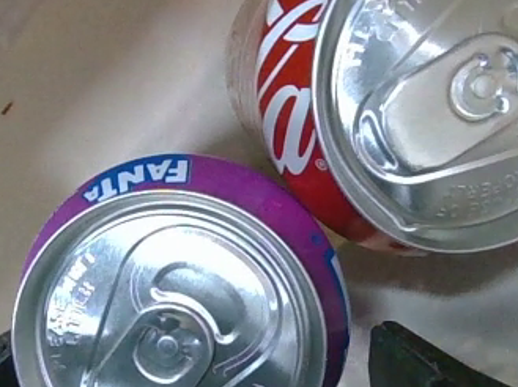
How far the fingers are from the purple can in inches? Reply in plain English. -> It measures 2.1 in.
